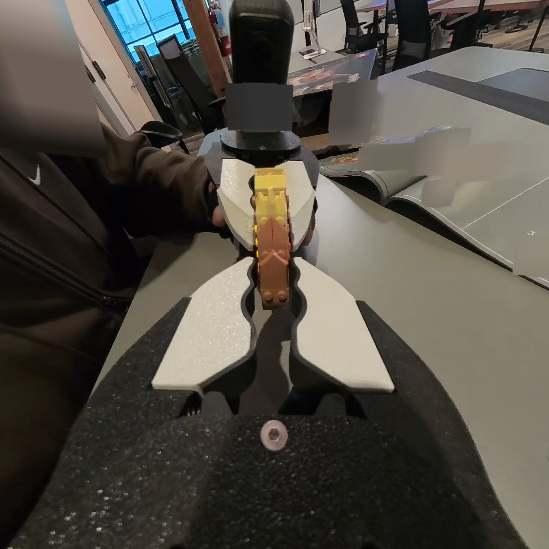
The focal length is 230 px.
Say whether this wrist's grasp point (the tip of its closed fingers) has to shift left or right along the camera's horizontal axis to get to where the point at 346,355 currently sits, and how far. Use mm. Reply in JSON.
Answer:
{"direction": "right", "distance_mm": 23}

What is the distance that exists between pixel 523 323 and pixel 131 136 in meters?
0.478

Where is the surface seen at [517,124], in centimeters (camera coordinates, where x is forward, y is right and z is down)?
(32.2, 33.9, -21.0)

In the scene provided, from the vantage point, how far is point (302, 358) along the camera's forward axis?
0.233ft

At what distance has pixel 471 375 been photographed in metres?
0.151

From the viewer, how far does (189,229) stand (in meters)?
0.365

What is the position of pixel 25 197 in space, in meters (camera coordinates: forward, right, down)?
(0.227, -0.245, -0.076)

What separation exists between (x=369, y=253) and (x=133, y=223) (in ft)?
1.145

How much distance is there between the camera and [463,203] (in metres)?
0.230

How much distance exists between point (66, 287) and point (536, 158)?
1.781 feet

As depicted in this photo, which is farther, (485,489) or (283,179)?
(283,179)

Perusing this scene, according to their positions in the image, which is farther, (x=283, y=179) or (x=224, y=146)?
(x=224, y=146)

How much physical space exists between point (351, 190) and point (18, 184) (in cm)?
37.5

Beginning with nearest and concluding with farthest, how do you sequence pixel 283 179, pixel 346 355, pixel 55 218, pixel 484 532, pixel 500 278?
pixel 484 532
pixel 346 355
pixel 283 179
pixel 500 278
pixel 55 218

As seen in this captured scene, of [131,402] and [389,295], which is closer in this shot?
[131,402]

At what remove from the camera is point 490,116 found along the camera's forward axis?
355 millimetres

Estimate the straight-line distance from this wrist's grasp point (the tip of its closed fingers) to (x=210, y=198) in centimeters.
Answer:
20.0

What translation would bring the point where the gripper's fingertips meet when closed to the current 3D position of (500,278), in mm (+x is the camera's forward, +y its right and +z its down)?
(43, 185, 12)

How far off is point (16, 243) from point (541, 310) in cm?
42.4

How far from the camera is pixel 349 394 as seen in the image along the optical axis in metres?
0.063

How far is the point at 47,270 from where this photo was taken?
0.224 meters

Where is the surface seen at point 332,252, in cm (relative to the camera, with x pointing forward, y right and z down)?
(25.6, 6.4, -2.5)

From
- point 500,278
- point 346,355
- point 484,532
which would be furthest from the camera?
point 500,278

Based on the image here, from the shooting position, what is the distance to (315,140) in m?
0.463

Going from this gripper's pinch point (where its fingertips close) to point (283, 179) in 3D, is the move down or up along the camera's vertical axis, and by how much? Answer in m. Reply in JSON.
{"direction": "up", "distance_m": 0.043}

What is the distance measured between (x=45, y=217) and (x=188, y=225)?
0.158 metres

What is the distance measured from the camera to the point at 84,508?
40 mm
